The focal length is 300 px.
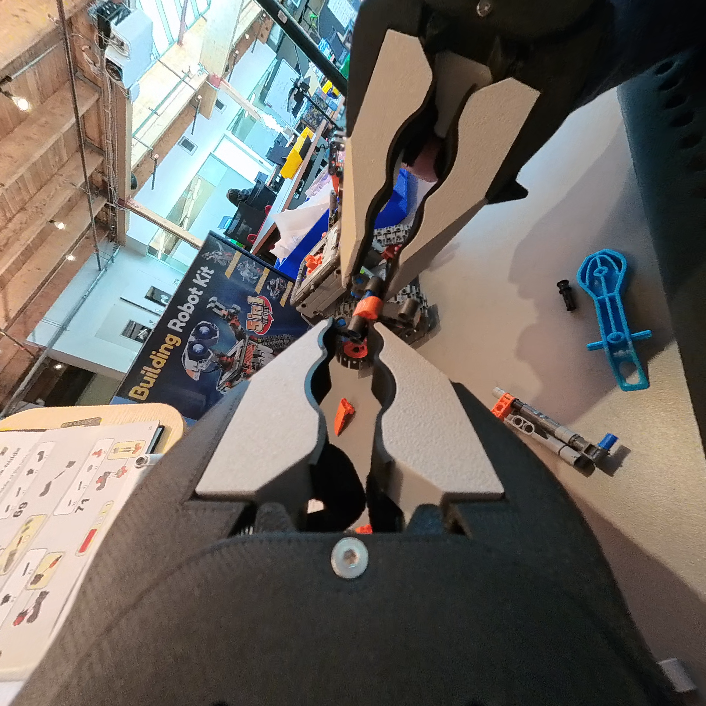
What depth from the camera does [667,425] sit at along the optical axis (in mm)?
146

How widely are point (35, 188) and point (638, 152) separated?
6503 mm

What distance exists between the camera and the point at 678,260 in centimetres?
15.8

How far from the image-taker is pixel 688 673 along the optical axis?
0.113 m

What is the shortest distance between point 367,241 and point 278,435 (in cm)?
10.0

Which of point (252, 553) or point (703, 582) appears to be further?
point (703, 582)

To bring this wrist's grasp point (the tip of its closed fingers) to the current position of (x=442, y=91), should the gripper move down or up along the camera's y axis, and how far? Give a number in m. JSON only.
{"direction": "up", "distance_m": 0.108}

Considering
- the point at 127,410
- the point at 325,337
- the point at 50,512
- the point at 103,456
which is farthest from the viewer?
the point at 127,410

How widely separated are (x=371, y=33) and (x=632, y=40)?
14.5cm

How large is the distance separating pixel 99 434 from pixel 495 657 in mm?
391

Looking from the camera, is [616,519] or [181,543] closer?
[181,543]

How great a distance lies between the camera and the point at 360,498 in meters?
0.253

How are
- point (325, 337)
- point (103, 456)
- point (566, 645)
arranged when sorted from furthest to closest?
point (103, 456) > point (325, 337) > point (566, 645)

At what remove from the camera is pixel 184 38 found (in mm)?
4780

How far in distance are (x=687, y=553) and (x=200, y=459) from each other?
0.636 ft

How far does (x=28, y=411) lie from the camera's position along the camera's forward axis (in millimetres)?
341

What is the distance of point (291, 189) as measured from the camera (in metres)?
2.219

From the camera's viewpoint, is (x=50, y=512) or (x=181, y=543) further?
(x=50, y=512)

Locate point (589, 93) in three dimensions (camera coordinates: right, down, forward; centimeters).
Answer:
(13.0, -14.2, 16.3)

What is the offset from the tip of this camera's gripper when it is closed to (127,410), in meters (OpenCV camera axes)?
(-0.253, 0.080, 0.180)

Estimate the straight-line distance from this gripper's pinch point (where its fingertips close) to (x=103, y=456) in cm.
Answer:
30.2

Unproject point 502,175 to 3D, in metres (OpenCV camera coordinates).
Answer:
(0.062, -0.074, 0.123)

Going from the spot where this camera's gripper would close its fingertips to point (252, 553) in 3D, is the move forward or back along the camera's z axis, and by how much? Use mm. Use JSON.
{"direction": "back", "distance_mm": 102}

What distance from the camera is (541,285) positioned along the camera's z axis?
0.764ft

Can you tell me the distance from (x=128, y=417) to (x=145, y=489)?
33.2cm

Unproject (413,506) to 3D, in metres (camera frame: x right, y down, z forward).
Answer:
(0.014, 0.036, 0.069)

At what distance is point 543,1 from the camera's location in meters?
0.106
